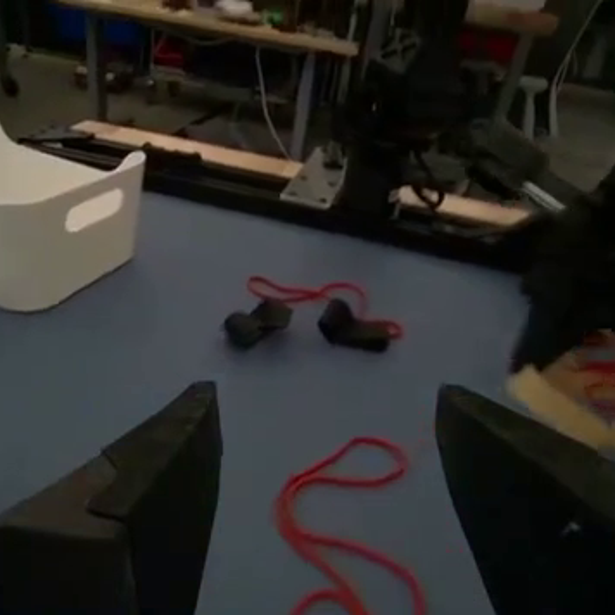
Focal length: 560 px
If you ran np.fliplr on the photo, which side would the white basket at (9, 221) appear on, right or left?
Right
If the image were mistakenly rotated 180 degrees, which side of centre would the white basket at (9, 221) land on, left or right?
Right
